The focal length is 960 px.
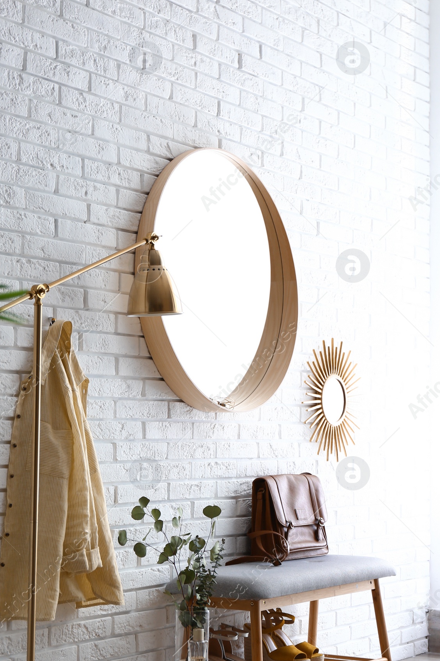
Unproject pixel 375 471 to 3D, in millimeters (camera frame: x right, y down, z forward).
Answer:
(637, 578, 3907)

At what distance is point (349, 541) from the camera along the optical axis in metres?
3.69

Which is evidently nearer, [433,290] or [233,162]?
[233,162]

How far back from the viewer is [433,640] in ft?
13.6

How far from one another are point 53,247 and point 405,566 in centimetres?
230

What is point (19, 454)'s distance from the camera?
238 centimetres

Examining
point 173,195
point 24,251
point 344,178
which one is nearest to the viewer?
point 24,251

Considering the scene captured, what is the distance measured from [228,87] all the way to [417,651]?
8.08 ft

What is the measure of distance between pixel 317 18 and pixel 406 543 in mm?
2181

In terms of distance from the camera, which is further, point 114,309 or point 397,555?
point 397,555

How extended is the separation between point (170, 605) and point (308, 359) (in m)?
1.11

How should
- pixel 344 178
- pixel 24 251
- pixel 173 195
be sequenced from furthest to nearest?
pixel 344 178 > pixel 173 195 > pixel 24 251

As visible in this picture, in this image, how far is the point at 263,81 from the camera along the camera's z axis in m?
3.41

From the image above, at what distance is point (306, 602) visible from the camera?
322 cm

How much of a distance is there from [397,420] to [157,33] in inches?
77.8

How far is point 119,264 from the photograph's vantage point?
2750 millimetres

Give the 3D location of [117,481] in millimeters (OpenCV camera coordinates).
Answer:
(-286, 422, 2683)

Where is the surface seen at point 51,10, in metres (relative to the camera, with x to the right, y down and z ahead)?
(-0.44, -0.84, 2.57)

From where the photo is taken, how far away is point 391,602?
392 centimetres

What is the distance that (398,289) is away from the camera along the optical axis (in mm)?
4172

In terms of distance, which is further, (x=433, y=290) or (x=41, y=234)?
(x=433, y=290)

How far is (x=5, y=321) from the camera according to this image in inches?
95.0

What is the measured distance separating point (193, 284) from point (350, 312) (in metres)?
1.00
